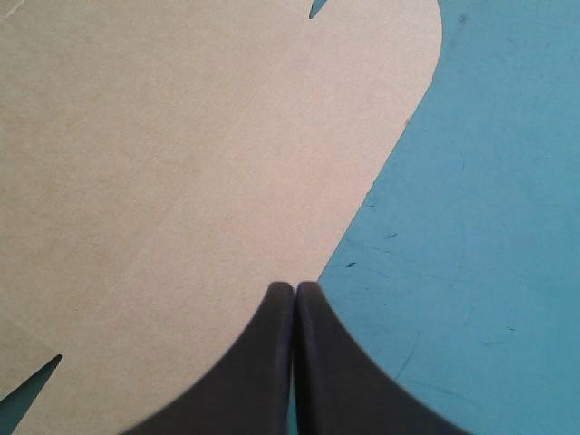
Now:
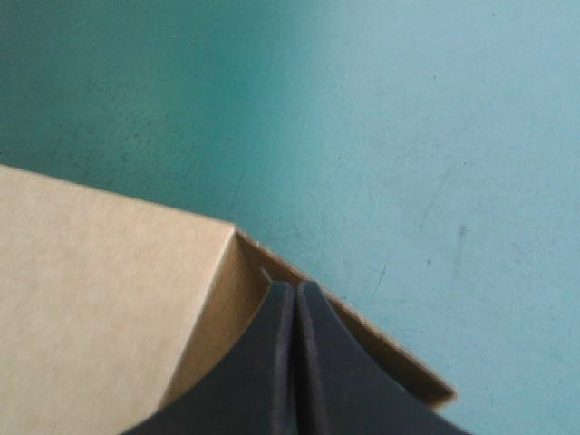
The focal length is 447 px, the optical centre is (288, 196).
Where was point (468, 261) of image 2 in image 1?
[460, 46]
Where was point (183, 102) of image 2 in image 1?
out of view
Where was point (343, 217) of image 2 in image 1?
out of view
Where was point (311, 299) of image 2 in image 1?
on the gripper
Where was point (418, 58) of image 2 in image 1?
out of view
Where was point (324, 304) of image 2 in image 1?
on the gripper
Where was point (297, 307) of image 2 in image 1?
on the gripper
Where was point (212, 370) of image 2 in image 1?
on the gripper
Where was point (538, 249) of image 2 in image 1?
[532, 48]
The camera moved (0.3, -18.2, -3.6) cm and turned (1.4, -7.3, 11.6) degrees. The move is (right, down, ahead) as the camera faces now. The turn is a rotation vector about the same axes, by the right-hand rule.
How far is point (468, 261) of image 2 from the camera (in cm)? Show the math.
Same point in image 1: (460, 46)
Lens distortion: small
Without the rotation = (460, 46) rotated by (-1.4, 7.3, -11.6) degrees = (492, 11)
Disparity in y = 11 - 261 = -250 px
Pixels from centre = 11 - 196 = -185 px
Depth = (focal length · move down - pixels from centre · move ahead) / disparity = (447 · (-18.2) - (-185) · (-3.6)) / (-250) = (-8135.4 - 666) / (-250) = -8801.4 / (-250) = 35.2 cm
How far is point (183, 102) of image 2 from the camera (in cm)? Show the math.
Same point in image 1: out of view, so can't triangulate
Depth by eye ≈ 44.5 cm
